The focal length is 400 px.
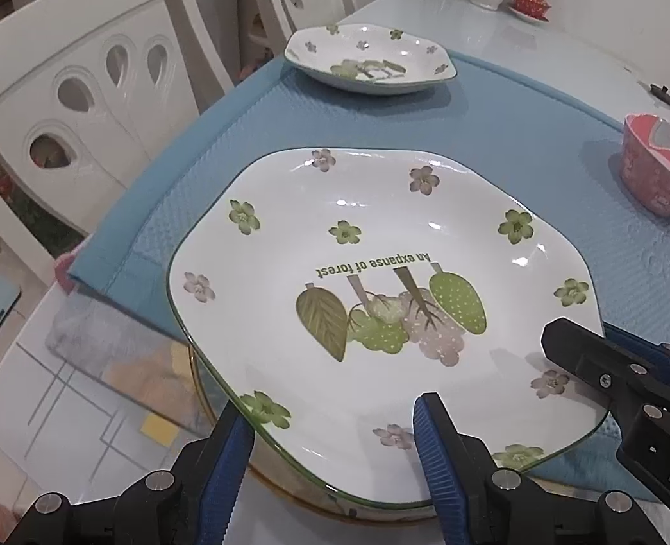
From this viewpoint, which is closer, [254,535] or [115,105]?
[254,535]

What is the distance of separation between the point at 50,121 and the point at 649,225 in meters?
0.589

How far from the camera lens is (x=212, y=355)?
0.394ft

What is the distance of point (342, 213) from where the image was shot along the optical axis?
0.662ft

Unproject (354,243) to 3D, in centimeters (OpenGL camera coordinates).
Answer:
(1.0, 1.4, -19.4)

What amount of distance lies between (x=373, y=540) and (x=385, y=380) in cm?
8.5

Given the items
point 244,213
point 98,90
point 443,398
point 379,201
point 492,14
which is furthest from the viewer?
point 492,14

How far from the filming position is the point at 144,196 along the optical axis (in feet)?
0.868

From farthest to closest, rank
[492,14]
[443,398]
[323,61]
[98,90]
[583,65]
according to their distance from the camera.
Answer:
1. [492,14]
2. [583,65]
3. [323,61]
4. [98,90]
5. [443,398]

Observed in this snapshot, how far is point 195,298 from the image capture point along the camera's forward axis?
0.443ft

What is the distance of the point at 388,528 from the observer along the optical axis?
0.161m

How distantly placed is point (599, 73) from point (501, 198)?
0.749 meters

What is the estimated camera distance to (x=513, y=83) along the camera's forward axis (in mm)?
436

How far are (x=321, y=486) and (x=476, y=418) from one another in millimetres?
69

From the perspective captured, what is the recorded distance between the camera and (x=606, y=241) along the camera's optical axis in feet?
0.937

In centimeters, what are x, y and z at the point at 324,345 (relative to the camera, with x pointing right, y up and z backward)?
(-0.4, -2.9, -15.7)

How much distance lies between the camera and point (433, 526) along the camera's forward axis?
6.36 inches

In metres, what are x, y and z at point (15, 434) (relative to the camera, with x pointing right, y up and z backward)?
(-0.200, -0.096, -0.169)

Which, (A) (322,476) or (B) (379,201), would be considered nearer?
(A) (322,476)

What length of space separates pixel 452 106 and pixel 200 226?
323mm

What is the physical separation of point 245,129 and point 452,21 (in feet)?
1.947

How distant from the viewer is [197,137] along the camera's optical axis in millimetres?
310

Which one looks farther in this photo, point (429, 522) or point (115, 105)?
point (115, 105)
